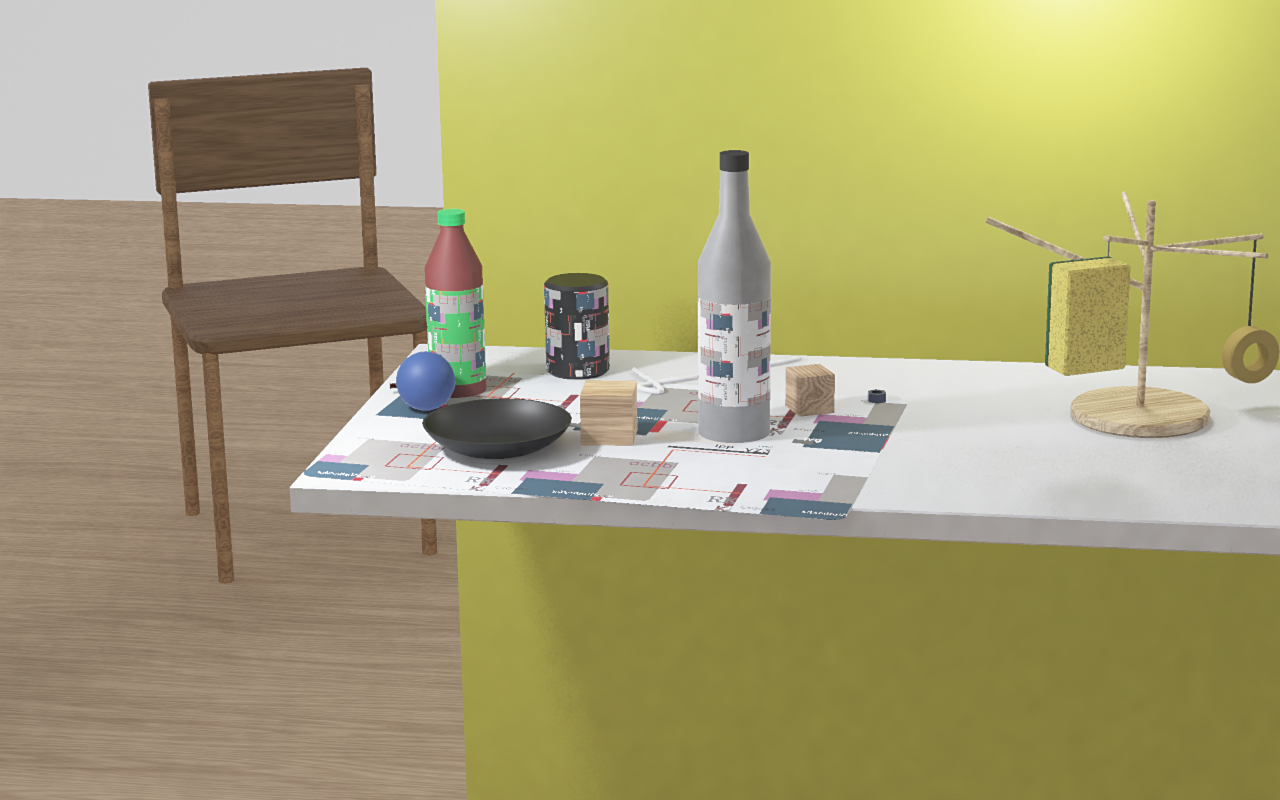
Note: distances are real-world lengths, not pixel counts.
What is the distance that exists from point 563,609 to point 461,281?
0.689m

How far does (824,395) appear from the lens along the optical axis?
2.453 meters

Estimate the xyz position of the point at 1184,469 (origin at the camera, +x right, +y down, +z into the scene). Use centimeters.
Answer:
(54.8, 7.0, 227.0)

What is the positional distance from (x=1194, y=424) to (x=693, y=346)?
0.741 metres

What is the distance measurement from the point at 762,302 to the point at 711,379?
97 mm

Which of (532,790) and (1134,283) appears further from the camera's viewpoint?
(532,790)

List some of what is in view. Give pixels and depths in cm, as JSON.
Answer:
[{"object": "block", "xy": [809, 390], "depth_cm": 244.5}, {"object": "bottle", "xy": [456, 304], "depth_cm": 250.1}]

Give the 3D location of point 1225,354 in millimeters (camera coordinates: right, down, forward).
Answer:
(634, -49, 2445)

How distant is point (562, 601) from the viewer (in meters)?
3.034

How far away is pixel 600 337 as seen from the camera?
2587mm

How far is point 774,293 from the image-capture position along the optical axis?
286.2 cm

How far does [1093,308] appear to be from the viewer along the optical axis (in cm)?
224.5

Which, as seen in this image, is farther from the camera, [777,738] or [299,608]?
[299,608]

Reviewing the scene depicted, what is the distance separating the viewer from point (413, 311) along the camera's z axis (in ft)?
13.452

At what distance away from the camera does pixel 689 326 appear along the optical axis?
9.489 feet

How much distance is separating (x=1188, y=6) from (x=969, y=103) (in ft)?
0.920

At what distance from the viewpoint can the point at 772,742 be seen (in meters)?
3.048

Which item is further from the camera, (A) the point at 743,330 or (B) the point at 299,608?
(B) the point at 299,608
